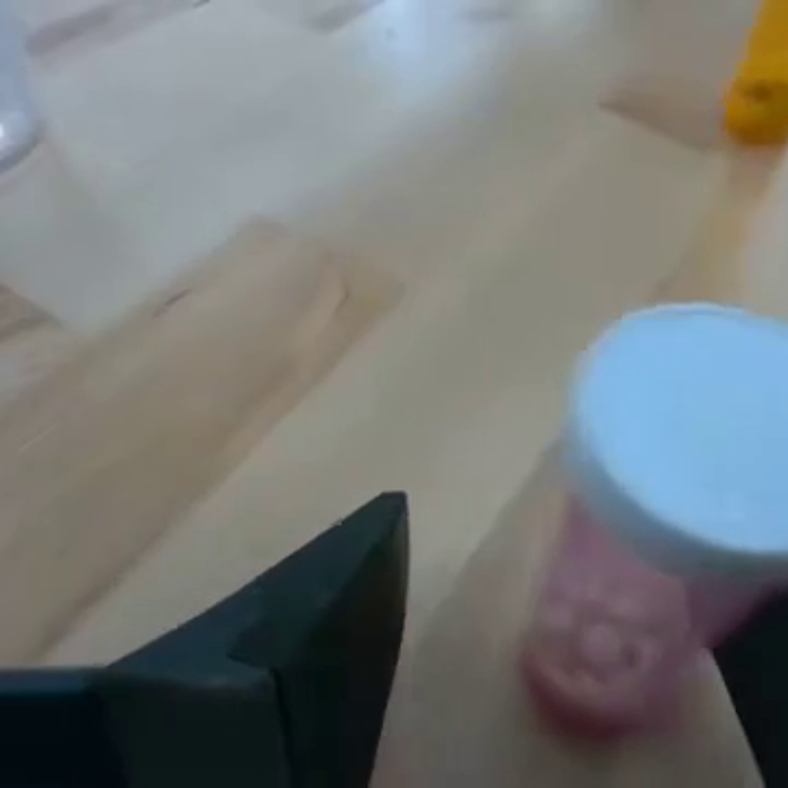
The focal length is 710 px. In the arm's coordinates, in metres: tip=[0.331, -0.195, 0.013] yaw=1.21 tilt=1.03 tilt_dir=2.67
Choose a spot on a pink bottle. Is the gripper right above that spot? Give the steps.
Pink bottle: pixel (690, 526)
Going straight down, the gripper lands at: (553, 523)
Offset right in the picture ≈ -0.001 m
Offset up in the picture ≈ -0.025 m
Picture right, in the arm's axes = (cos(yaw), sin(yaw)) = (cos(1.21), sin(1.21)) = (0.353, 0.936)
Picture up, in the arm's axes = (-sin(yaw), cos(yaw)) = (-0.936, 0.353)
Move = offset right × picture right + offset up × picture up = -0.001 × (0.353, 0.936) + (-0.025) × (-0.936, 0.353) = (0.023, -0.010) m
New position = tip + move = (0.331, -0.195) + (0.023, -0.010) = (0.354, -0.205) m
Length of the move = √(0.023² + (-0.010)²) = 0.025 m
Lined up (within 0.02 m)? 0.025 ≥ 0.02, so no
